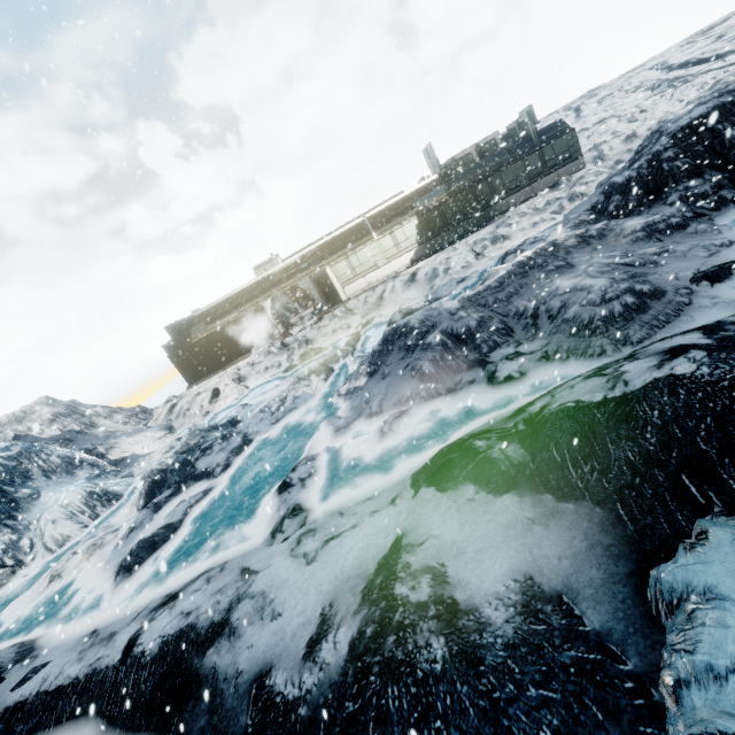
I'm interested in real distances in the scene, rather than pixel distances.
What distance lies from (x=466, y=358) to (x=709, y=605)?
739 cm

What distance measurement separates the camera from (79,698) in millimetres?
6613

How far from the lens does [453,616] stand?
4086 millimetres

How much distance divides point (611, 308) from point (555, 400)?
378 centimetres

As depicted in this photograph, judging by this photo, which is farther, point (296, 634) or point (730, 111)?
point (730, 111)

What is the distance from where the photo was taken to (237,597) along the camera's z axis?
6570mm

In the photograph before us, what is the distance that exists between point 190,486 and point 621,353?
45.1 feet

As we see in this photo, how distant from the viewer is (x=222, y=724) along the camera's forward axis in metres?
4.92

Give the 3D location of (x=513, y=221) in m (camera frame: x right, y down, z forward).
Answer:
(8.80, -8.80, 22.08)

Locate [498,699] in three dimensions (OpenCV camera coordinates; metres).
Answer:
(1.22, 3.08, 3.40)

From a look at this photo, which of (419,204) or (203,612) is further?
(419,204)

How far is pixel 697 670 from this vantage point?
2926 mm

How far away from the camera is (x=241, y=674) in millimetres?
5297

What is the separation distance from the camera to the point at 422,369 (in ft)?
34.8

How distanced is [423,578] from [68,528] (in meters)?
16.5

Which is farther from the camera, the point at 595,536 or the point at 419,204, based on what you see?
the point at 419,204

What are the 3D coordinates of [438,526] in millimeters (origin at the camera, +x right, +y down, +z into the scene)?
(1065, 2399, 5543)

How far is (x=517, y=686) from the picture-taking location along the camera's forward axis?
344 cm

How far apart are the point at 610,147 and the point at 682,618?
103 ft

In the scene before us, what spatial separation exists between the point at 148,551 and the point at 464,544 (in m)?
9.47

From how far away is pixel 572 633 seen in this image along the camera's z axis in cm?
367

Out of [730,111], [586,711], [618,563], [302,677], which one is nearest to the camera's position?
[586,711]

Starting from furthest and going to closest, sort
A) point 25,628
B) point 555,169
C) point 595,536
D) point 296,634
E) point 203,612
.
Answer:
1. point 555,169
2. point 25,628
3. point 203,612
4. point 296,634
5. point 595,536
